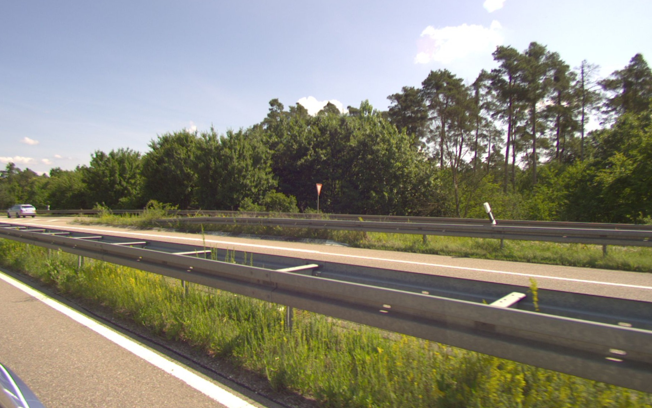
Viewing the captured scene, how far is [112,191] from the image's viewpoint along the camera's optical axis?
43.0 meters

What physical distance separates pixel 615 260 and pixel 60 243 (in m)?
11.2

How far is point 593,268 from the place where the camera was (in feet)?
24.6

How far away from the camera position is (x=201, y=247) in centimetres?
1160

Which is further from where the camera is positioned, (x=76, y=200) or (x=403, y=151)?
(x=76, y=200)

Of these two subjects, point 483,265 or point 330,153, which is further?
point 330,153

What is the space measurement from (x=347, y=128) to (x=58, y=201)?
4197cm

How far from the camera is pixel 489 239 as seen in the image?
1001cm

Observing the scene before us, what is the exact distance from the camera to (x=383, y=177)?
111ft

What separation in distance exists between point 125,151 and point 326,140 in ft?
84.1

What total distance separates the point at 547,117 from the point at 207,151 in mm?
38247

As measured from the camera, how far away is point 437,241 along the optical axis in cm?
1104

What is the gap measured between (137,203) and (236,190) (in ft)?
54.9

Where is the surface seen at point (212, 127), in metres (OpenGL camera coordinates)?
(-10.51, 6.83, -34.22)

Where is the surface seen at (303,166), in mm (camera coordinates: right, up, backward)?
(-2197, 3543, -36119)

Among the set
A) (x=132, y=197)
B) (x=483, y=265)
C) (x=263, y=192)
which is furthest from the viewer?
(x=132, y=197)

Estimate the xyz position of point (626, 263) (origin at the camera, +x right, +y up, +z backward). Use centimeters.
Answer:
(574, -110, -743)

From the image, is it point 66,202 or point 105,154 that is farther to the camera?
point 66,202

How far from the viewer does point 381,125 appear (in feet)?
114

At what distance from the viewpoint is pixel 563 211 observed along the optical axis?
30.6m

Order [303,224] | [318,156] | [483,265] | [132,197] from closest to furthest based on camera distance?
1. [483,265]
2. [303,224]
3. [318,156]
4. [132,197]

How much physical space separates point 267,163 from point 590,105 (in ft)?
156

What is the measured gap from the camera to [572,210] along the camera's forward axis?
105 feet
